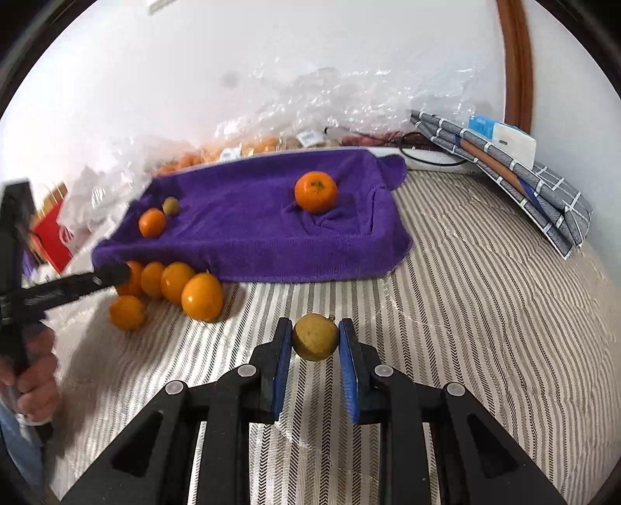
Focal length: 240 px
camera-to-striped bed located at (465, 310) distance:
14.5 cm
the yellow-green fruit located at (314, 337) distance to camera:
10.8 cm
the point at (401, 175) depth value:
28.0 cm
